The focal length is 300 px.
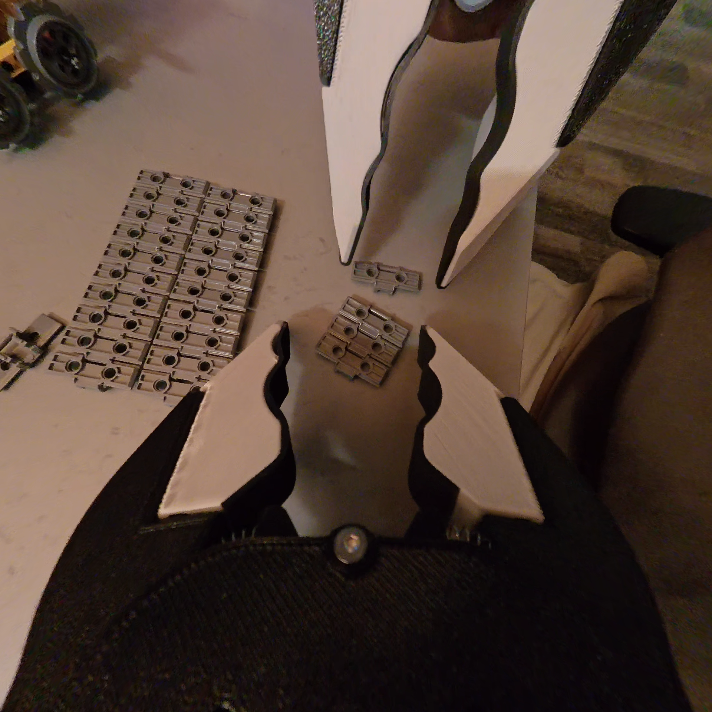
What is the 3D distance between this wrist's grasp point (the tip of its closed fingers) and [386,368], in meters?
0.026

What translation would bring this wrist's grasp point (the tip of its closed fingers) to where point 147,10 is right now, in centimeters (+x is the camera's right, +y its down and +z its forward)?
(-14.5, -22.6, 5.5)

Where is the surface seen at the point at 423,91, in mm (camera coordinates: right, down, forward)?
(48, -190, 214)

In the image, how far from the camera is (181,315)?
147 mm

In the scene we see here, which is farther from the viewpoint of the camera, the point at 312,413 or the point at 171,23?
the point at 171,23

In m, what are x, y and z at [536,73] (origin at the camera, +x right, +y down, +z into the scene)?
(0.055, -0.087, 0.092)

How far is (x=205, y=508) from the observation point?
0.061 meters

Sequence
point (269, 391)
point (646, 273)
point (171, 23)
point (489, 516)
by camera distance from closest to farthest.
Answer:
point (489, 516)
point (269, 391)
point (171, 23)
point (646, 273)

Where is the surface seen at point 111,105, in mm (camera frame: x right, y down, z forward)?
(-151, -155, 184)

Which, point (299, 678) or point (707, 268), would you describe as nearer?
point (299, 678)

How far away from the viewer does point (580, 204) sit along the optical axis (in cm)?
116.5

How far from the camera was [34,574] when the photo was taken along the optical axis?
0.394ft

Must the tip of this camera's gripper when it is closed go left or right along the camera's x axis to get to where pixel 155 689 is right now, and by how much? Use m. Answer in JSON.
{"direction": "left", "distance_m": 0.025}

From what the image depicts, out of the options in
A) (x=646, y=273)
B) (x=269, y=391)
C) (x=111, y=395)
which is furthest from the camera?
(x=646, y=273)

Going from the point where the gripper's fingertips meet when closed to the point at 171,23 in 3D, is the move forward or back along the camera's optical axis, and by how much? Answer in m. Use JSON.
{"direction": "forward", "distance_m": 0.054}

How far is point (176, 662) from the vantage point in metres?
0.040

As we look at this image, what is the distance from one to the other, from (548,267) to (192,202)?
1217 mm

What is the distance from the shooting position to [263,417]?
3.27 inches

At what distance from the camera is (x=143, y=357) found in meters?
0.141

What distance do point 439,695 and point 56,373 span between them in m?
0.184

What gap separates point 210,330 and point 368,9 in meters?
0.131

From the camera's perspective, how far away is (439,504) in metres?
0.070

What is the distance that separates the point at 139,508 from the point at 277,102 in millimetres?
242

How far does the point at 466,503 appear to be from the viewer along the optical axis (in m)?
0.063

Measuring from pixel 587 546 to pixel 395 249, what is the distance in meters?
0.158

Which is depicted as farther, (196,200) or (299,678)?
(196,200)

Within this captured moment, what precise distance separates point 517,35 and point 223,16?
24.2 centimetres
